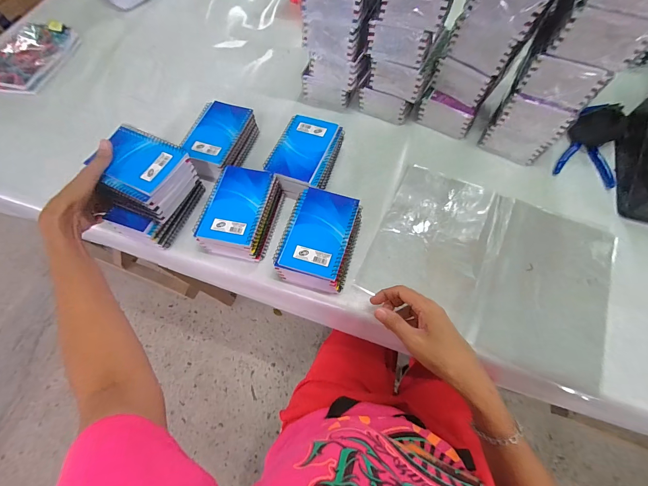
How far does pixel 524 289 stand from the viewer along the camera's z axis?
434mm

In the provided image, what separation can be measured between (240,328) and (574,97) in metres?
1.157

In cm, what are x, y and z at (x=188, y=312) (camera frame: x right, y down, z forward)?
(-54.4, 27.8, 118.9)

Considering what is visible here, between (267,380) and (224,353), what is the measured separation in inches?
7.82

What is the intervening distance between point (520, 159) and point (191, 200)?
0.566 metres

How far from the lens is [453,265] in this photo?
45.4 centimetres

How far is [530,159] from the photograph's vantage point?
20.13 inches

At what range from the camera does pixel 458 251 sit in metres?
0.459

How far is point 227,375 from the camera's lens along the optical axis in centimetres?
110.9

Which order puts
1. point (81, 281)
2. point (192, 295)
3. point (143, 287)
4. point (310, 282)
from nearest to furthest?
point (81, 281), point (310, 282), point (192, 295), point (143, 287)

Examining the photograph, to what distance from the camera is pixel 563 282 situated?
0.431m

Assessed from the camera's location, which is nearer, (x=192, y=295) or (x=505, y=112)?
(x=505, y=112)

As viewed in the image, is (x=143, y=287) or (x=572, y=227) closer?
(x=572, y=227)

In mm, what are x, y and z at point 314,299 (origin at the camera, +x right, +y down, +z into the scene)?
(-15, 87, 455)

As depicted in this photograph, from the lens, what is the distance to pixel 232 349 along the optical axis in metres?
1.153

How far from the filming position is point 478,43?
0.439 metres

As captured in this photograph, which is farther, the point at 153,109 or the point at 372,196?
the point at 153,109

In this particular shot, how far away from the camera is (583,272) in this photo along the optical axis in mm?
431

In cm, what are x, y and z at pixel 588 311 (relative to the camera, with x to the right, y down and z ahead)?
(35.8, 9.4, 41.3)

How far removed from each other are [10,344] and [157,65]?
4.140ft

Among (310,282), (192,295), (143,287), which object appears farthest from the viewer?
(143,287)

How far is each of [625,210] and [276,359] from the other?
41.25 inches

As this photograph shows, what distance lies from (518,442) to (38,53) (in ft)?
3.610
